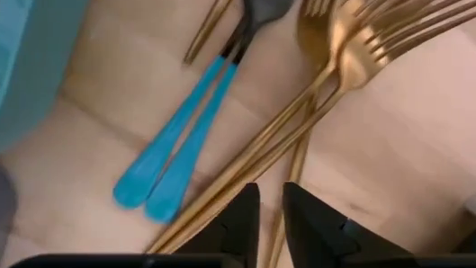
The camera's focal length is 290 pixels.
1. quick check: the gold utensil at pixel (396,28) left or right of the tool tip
Right
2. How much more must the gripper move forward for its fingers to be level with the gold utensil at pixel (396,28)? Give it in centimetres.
5.5 cm
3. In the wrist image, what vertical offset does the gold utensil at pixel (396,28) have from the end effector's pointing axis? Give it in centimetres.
Up by 5.8 cm
